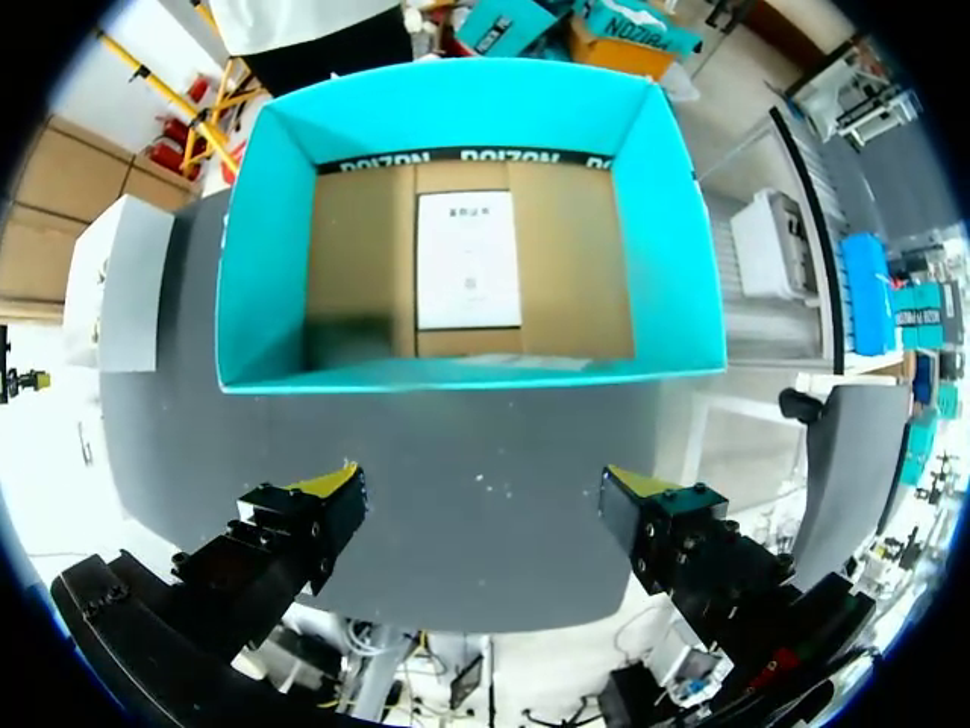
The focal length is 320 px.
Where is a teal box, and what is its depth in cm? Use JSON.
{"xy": [335, 122], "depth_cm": 24.6}
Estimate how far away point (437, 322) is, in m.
0.346
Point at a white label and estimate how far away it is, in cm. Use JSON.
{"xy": [466, 228], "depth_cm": 34.4}
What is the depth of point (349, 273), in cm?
34.3
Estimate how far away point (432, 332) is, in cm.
34.6
